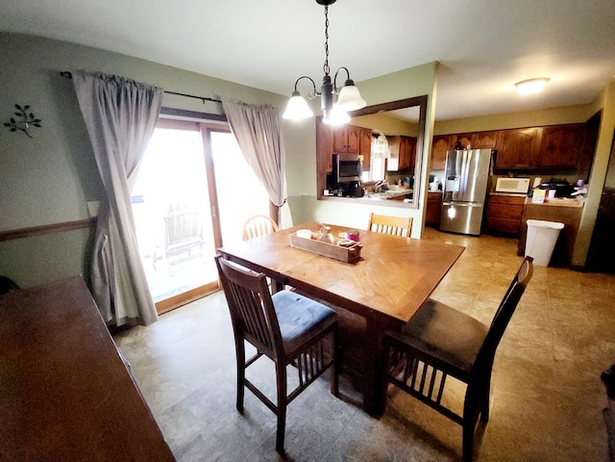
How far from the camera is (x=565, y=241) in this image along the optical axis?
336 centimetres

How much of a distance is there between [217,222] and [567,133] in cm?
574

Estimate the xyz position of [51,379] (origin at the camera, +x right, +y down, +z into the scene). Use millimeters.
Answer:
(-766, 444, 738)

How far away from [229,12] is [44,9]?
1.07m

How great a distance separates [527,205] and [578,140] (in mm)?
1718

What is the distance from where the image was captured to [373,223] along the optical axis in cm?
241

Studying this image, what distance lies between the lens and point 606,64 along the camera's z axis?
241cm

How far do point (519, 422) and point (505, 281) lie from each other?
2.08 metres

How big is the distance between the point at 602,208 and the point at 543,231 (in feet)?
1.94

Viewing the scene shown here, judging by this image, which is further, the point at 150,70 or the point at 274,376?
the point at 150,70

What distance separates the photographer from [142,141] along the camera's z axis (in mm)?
2145

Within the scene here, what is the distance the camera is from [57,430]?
0.58m

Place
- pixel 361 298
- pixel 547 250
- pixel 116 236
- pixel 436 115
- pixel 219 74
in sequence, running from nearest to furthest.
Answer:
pixel 361 298 → pixel 116 236 → pixel 219 74 → pixel 547 250 → pixel 436 115

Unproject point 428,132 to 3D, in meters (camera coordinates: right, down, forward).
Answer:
(1.18, -0.96, 2.42)

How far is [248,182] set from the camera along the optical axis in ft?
10.6

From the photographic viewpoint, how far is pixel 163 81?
2.28 metres

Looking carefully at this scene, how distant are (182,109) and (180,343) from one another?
2.16m

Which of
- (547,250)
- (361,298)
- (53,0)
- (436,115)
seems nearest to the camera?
(361,298)

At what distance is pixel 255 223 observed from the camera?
8.31 ft

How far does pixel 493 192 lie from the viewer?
194 inches

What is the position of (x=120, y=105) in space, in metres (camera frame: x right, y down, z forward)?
(-1.52, -1.02, 2.00)

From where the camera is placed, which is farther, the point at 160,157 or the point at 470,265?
the point at 470,265

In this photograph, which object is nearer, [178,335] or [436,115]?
[178,335]
